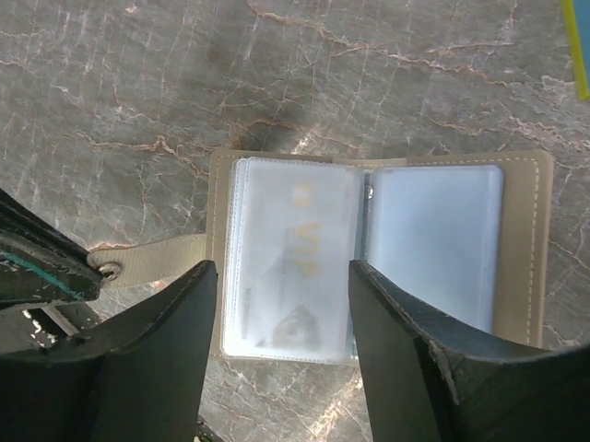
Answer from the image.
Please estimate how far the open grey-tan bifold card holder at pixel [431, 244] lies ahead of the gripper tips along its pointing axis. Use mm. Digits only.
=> 16
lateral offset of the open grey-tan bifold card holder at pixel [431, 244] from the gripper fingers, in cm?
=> right: 6.2
